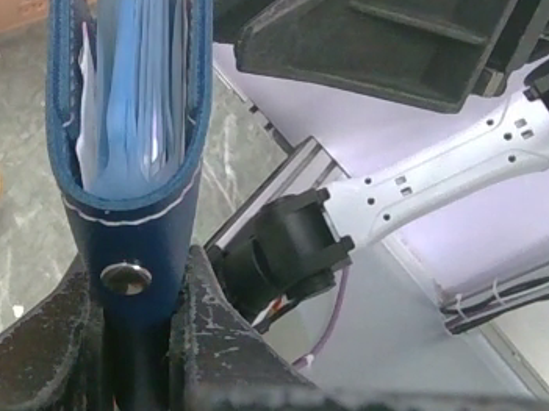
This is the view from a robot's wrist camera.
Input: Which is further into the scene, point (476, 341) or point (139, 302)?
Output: Point (476, 341) is further.
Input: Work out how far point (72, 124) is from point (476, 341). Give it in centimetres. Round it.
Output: I'd say 93 cm.
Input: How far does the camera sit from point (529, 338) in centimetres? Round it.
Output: Close to 107 cm.
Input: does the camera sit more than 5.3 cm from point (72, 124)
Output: Yes.
